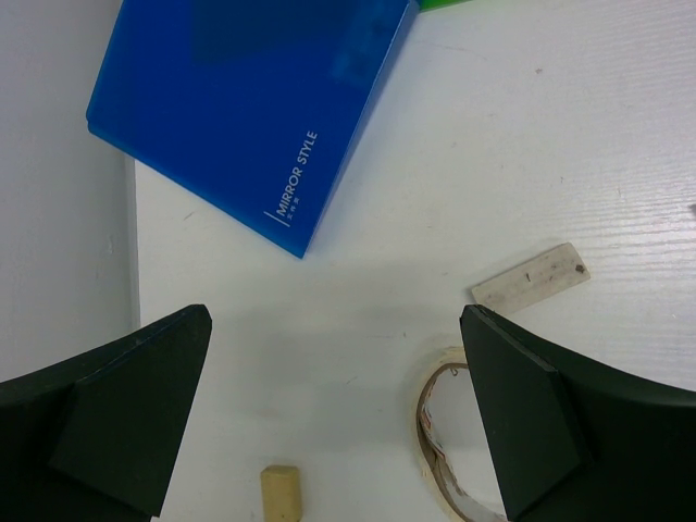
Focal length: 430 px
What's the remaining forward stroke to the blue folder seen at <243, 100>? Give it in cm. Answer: approximately 17.5 cm
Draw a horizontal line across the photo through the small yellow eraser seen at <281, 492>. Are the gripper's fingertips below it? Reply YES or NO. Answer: NO
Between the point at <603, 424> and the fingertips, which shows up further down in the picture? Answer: the point at <603, 424>
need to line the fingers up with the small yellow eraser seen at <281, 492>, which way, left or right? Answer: left
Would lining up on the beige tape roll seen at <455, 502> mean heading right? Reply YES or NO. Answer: YES
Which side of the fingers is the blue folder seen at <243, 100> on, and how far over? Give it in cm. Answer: 6.4 cm left
